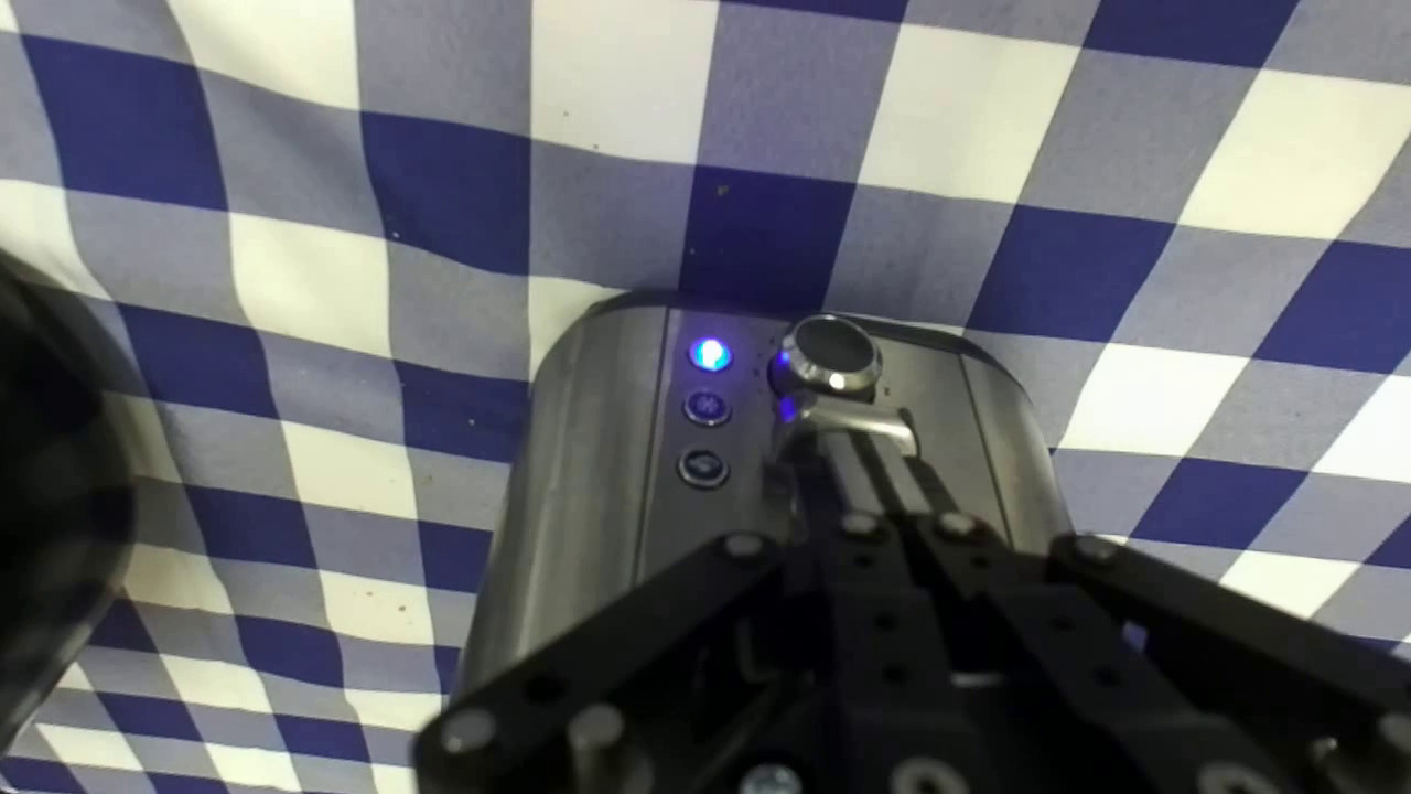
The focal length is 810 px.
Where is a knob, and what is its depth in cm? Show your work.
Location: (830, 356)
Opposite edges: (777, 352), (881, 358)
Size in pixels = sqrt((881 - 777)**2 + (358 - 352)**2) = 104 px
Real size ~ 2.5 cm
Distance from the camera = focal length * real size / size in pixels = 810 * 2.5 / 104 = 19.5 cm
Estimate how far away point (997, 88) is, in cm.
19.9
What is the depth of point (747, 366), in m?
0.201
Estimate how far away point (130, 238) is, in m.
0.238
